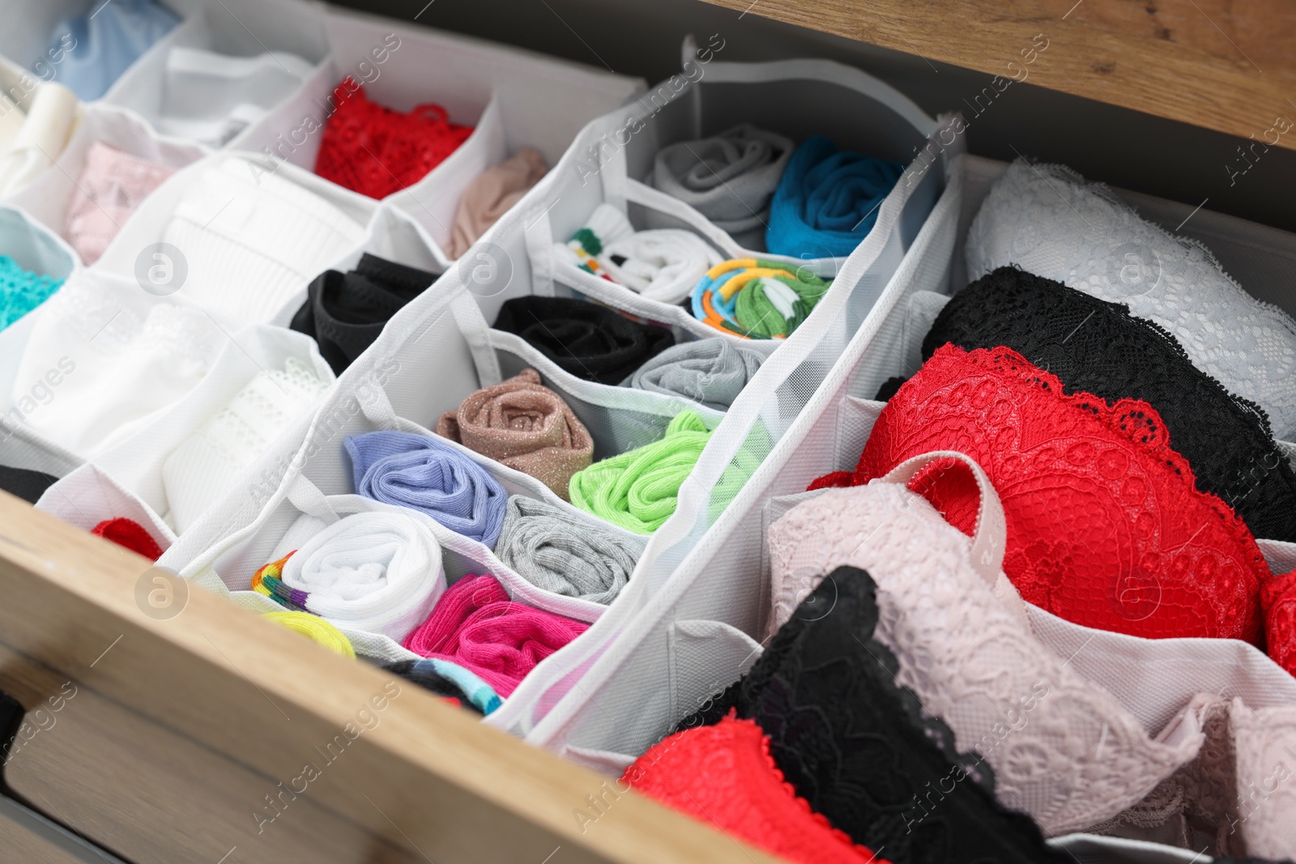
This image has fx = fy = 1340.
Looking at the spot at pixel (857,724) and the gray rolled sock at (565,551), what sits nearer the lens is the spot at pixel (857,724).
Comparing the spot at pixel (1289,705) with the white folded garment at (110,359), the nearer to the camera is the spot at pixel (1289,705).
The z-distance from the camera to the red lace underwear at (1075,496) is 51.9 cm.
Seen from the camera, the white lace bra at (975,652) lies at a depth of 46.4 cm.
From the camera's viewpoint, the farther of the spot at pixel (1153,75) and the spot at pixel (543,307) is the spot at pixel (543,307).
